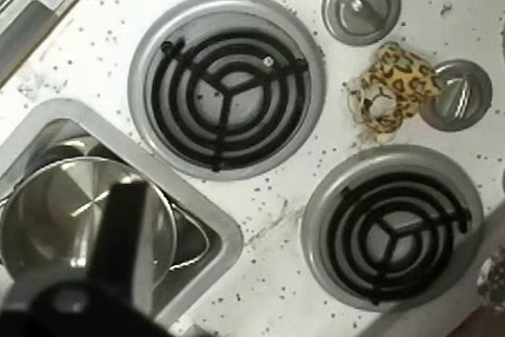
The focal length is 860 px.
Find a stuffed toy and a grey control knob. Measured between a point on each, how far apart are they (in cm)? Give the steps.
Stuffed toy: at (390, 88), depth ≈ 59.8 cm
Grey control knob: at (464, 97), depth ≈ 60.2 cm
Difference across the image ≈ 5.3 cm
Depth difference = 60.2 - 59.8 = 0.4 cm
Straight-line distance = sqrt(difference across the image^2 + depth difference^2) = sqrt(5.3^2 + 0.4^2) = 5.3 cm
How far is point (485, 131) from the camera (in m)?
0.617
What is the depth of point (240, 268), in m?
0.642
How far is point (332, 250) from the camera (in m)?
0.631
